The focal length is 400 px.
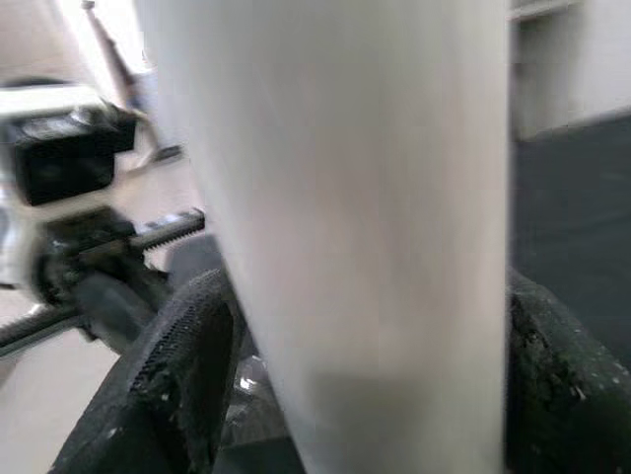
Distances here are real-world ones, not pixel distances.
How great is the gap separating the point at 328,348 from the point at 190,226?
188 millimetres

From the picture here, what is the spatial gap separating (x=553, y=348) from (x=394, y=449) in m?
0.030

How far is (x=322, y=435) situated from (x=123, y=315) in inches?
4.82

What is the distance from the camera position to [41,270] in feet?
0.597

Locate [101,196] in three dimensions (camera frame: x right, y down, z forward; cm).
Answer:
(-10.3, -1.7, 19.3)

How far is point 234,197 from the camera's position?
0.056 m

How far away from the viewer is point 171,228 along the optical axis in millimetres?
223

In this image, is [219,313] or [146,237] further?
[146,237]

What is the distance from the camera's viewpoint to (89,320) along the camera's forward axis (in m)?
0.176

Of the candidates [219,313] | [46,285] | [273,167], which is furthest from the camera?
[46,285]

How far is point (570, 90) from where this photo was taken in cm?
88.4

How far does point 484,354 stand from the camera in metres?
0.062

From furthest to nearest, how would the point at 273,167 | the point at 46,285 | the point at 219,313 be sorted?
the point at 46,285 > the point at 219,313 > the point at 273,167

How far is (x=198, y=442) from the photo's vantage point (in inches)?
2.57

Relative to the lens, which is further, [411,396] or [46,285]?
[46,285]

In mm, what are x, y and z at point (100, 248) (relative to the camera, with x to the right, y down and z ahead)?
(-97, 8, 181)

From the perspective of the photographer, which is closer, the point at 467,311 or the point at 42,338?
the point at 467,311

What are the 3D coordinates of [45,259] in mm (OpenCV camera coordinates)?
(-122, 13, 182)

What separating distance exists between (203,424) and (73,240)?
144mm

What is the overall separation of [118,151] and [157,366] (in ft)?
0.505

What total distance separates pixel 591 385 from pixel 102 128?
7.40 inches

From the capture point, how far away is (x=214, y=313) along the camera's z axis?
7.3 centimetres

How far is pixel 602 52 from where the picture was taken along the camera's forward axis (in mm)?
806
